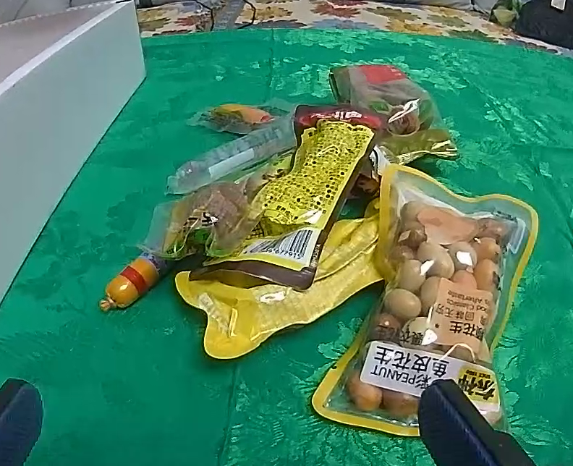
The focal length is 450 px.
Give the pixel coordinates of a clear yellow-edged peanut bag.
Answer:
(435, 292)

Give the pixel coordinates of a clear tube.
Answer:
(236,155)

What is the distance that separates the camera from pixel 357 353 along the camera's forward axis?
19.1cm

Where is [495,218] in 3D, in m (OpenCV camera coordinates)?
(0.112, -0.008, 0.219)

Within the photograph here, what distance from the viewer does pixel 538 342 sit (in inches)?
8.01

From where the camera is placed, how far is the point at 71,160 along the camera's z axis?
1.034 feet

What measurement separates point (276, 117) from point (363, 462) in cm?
26.7

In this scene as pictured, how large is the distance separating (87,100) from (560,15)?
1.378 meters

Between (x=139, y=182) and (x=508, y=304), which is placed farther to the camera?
(x=139, y=182)

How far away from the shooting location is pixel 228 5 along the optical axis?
1.146 metres

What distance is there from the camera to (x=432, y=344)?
0.580ft

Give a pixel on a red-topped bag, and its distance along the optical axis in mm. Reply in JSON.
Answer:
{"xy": [388, 96], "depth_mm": 309}

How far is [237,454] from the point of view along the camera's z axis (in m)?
0.162

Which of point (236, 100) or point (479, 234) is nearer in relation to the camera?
point (479, 234)

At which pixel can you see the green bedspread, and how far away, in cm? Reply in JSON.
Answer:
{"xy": [148, 443], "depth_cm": 16.3}

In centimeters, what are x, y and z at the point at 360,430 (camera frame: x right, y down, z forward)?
(3.3, 8.1, 17.1)

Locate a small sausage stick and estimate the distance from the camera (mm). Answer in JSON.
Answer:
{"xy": [134, 281], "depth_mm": 219}

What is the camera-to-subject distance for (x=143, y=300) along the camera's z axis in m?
0.226

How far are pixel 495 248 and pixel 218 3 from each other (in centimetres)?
120.3

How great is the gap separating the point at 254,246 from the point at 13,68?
1.496 feet

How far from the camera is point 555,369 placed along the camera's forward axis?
19.0 cm

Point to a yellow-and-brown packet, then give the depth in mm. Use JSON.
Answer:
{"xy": [294, 190], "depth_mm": 243}

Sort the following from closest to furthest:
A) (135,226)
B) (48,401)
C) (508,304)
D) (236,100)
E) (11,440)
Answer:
1. (11,440)
2. (48,401)
3. (508,304)
4. (135,226)
5. (236,100)
